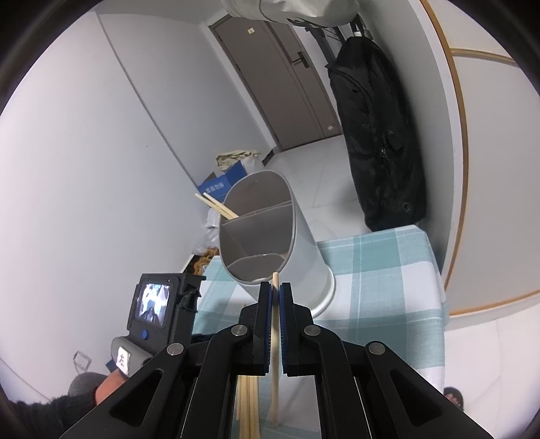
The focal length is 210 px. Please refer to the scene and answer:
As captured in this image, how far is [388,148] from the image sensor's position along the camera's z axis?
31.1 cm

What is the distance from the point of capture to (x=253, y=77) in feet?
6.378

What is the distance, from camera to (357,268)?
292 millimetres

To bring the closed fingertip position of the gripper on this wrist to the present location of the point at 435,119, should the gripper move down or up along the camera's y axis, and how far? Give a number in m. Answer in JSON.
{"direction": "up", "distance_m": 0.187}

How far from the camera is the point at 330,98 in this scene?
1909 mm

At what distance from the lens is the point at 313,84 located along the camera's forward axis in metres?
1.842

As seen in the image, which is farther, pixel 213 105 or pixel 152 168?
pixel 213 105

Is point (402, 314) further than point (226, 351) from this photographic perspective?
Yes

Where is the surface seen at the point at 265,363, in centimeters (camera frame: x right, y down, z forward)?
(-0.4, 4.5, 6.3)

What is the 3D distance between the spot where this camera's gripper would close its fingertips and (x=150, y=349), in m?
0.137

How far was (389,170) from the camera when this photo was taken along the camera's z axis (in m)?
0.332

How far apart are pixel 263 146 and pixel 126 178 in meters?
1.774

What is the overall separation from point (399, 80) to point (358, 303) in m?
0.390

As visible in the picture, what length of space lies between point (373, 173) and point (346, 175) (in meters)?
1.122

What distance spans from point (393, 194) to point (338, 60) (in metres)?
0.292

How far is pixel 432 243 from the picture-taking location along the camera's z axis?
355 mm

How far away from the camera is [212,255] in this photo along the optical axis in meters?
1.171

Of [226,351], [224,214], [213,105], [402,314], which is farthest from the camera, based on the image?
[213,105]

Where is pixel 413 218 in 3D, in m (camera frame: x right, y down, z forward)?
(0.287, -0.034, 0.368)

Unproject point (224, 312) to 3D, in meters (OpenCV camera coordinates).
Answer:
(-0.092, 0.139, 0.344)

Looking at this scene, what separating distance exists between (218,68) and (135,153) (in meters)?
1.580

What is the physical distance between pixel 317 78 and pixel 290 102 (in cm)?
44.1

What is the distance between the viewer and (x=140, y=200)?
3.392 feet

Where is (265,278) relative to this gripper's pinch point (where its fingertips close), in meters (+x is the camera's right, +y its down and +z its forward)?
(-0.013, 0.011, 0.095)

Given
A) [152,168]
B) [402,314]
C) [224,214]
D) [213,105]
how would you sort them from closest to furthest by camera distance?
[402,314], [224,214], [152,168], [213,105]

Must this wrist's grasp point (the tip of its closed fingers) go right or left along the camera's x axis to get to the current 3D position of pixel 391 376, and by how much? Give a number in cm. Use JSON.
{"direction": "right", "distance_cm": 3.6}

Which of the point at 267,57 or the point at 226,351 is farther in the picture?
the point at 267,57
